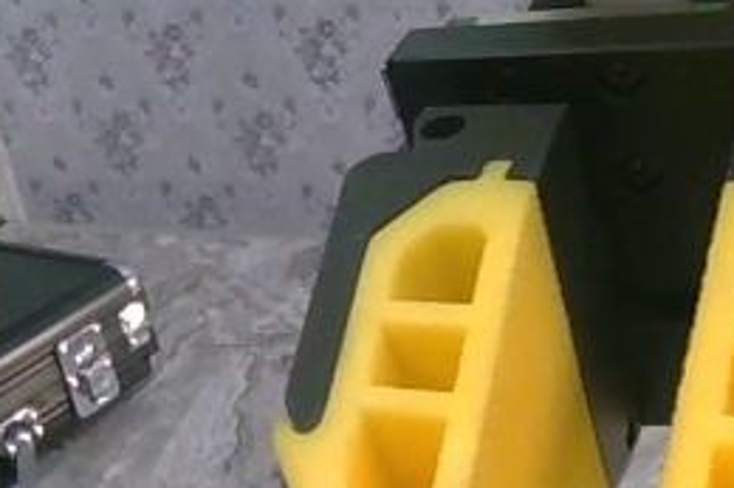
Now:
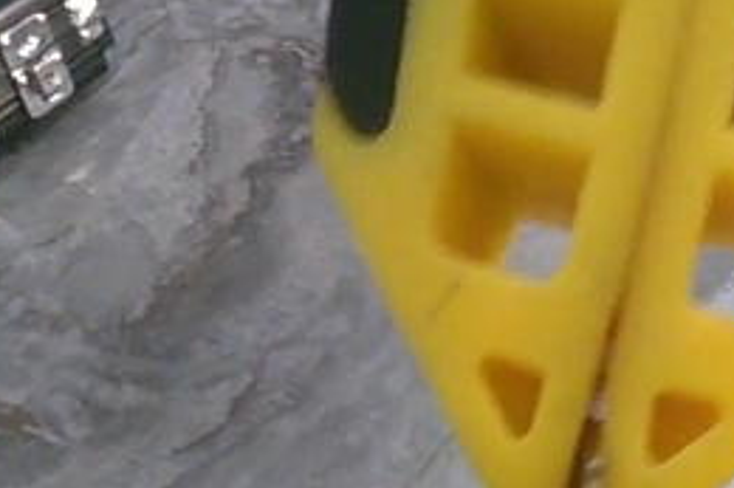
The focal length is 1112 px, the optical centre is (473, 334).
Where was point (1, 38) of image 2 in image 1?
[60, 346]
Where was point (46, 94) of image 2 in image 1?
[95, 396]
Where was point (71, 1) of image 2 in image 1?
[124, 313]
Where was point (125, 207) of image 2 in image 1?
out of view
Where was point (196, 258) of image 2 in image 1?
out of view
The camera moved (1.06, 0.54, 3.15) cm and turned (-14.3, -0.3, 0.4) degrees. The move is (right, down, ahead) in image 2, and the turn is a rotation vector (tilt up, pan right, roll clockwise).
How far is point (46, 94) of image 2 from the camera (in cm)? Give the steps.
Same point in image 1: (95, 396)
Lens distortion: small
Without the rotation = (95, 396) rotated by (14.3, 0.3, -0.4) degrees = (95, 118)
Disparity in x = 95 - 46 = 49 px
Pixels from centre = 95 - 473 = -378 px
Depth = (focal length · move right - pixels from centre · move ahead) / disparity = (1112 · 1.06 - (-378) · 3.15) / 49 = (1178.72 - (-1190.7)) / 49 = 2369.42 / 49 = 48.4 cm
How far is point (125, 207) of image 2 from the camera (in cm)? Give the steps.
Same point in image 1: out of view, so can't triangulate
Depth by eye ≈ 46.2 cm
